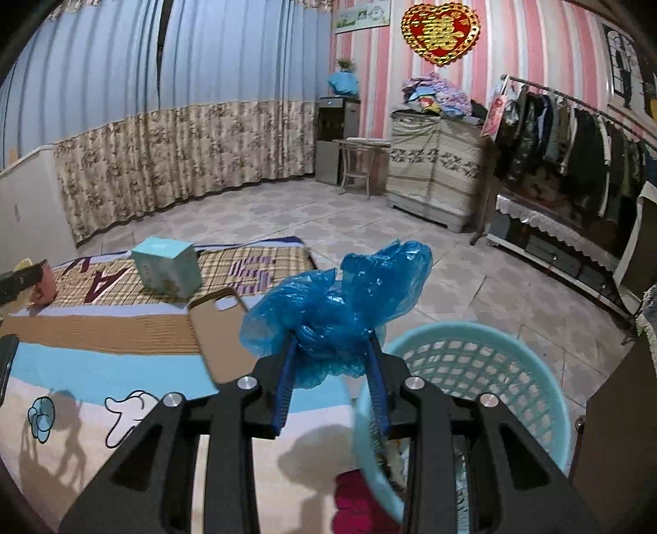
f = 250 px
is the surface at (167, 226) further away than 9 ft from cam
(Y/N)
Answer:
N
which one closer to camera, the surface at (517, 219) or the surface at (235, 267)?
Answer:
the surface at (235, 267)
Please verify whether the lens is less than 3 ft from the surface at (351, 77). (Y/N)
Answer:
N
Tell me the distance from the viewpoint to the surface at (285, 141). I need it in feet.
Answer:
8.4 ft
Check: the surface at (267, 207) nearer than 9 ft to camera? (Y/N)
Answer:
Y
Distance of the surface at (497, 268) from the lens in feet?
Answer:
4.6 ft
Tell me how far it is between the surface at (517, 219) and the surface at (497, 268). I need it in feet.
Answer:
1.6 ft
